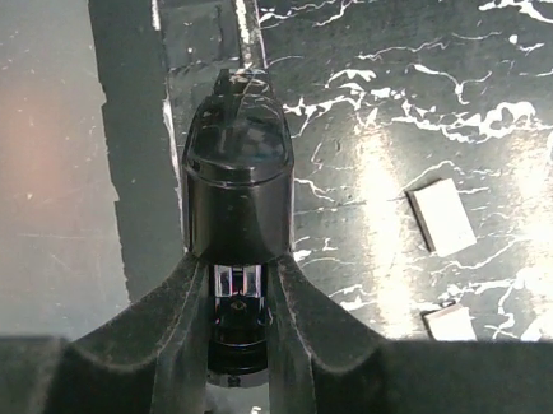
**How wide does the hand have to open to take the small white chip at (x=437, y=203)? [cm] Return JSON.**
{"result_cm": 3.4}

**What does the small white chip at (x=437, y=203) measure lengthwise? [cm] Return JSON.**
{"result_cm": 5.4}

